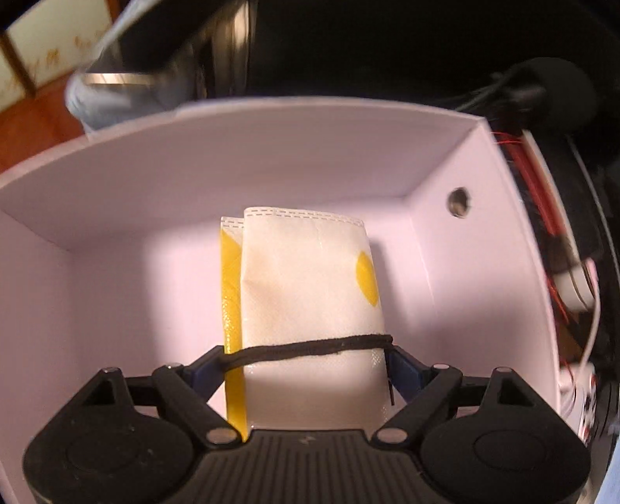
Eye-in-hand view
Work out how far the folded shopping bag at (310, 288) is from the point at (177, 303). Use mm.
104
The point at (508, 418) is how far from the camera (mm)?
51
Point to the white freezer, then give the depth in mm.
No white freezer visible.
Where in the image do you see the white cardboard box, and how far from the camera (in mm)?
(271, 155), 145 mm
